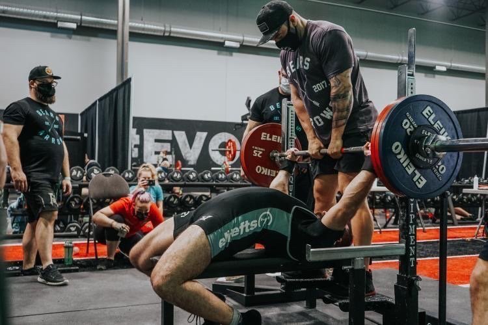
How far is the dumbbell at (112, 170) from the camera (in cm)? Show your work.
Edge pixels: (104, 171), (119, 172)
Real size ~ 17.2 cm
Size in pixels = sqrt((119 - 104)**2 + (172 - 171)**2) = 15 px
Focal length ~ 440 px
Depth = focal length * real size / size in pixels = 440 * 17.2 / 15 = 504.5 cm
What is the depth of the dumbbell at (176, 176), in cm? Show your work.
Edge pixels: (168, 176), (182, 176)
Real size ~ 18.8 cm
Size in pixels = 182 - 168 = 14 px
Depth = focal length * real size / size in pixels = 440 * 18.8 / 14 = 590.9 cm
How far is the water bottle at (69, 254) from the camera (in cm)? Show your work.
Edge pixels: (68, 240), (68, 265)
Real size ~ 19.1 cm
Size in pixels = 265 - 240 = 25 px
Depth = focal length * real size / size in pixels = 440 * 19.1 / 25 = 336.2 cm
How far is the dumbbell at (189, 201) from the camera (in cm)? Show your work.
Edge pixels: (181, 201), (196, 201)
Real size ~ 20.5 cm
Size in pixels = 196 - 181 = 15 px
Depth = focal length * real size / size in pixels = 440 * 20.5 / 15 = 601.3 cm
